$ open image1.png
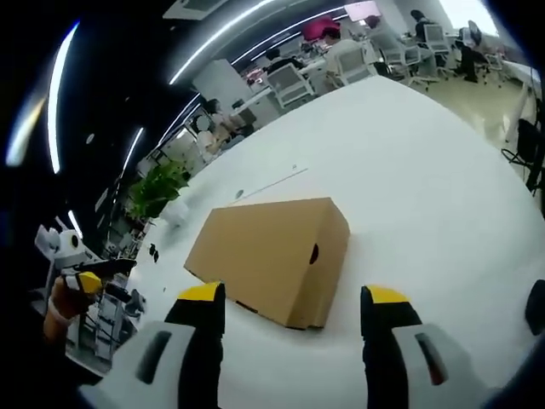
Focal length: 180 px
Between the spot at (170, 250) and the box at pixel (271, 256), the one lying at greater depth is the spot at (170, 250).
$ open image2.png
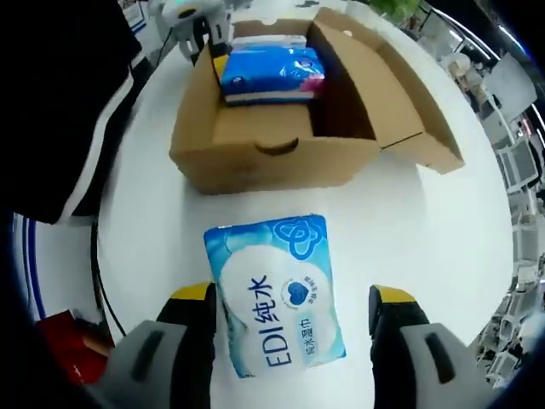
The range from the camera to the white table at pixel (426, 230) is 20.2 cm.
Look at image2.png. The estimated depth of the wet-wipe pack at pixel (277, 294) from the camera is 11.0 cm.
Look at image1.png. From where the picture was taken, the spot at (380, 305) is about 7.7 cm away.
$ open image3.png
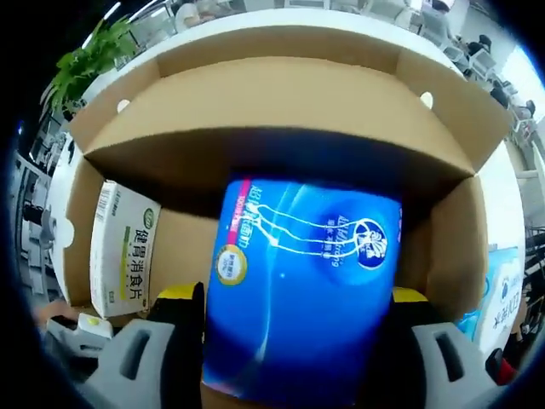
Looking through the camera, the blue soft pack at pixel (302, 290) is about 6.9 cm away.
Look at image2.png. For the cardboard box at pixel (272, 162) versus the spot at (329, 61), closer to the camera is the cardboard box at pixel (272, 162).
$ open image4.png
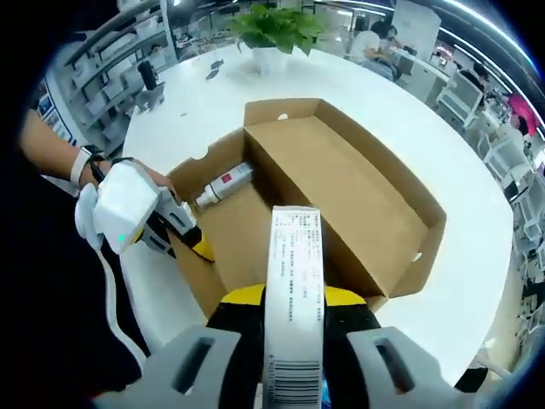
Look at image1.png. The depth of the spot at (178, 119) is 439.0 cm.
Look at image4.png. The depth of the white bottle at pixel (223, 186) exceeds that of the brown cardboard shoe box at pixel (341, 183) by 5.8 cm.
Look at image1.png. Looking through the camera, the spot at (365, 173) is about 32.9 cm away.
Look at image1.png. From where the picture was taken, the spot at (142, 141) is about 399.3 cm away.
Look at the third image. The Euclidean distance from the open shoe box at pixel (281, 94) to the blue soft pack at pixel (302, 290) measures 9.0 cm.
